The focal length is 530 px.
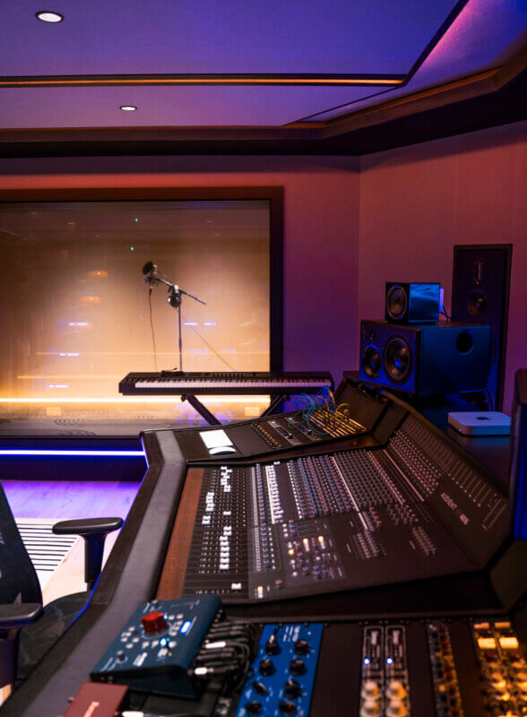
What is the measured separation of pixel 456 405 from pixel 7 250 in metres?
5.13

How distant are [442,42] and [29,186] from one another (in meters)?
3.29

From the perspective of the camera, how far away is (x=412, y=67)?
8.87 ft

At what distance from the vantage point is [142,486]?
171 centimetres

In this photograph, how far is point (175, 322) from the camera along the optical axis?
20.1 ft

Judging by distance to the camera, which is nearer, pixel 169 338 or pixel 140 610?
pixel 140 610

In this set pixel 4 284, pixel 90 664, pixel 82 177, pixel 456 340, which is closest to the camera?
pixel 90 664

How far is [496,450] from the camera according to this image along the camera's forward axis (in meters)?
1.44

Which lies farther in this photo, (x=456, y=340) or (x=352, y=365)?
(x=352, y=365)

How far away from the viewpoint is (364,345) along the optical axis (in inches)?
92.6

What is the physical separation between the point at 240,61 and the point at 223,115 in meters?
0.88

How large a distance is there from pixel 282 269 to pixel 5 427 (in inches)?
112

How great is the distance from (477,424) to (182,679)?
1119 millimetres

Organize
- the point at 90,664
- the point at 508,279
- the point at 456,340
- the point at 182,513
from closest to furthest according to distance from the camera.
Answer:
the point at 90,664 < the point at 182,513 < the point at 456,340 < the point at 508,279

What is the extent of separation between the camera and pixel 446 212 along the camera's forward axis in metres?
3.75

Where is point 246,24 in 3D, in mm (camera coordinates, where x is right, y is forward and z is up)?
(-68, 2170, 1363)

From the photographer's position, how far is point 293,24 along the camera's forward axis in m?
2.18

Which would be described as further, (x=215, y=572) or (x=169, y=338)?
(x=169, y=338)

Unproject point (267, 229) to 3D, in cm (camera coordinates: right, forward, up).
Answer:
(4, 579, 140)

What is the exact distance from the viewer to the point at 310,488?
1622mm

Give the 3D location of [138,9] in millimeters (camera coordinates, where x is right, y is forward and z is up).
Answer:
(-476, 2025, 1330)

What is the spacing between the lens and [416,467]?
1.61m

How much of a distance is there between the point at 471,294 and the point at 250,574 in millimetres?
2878
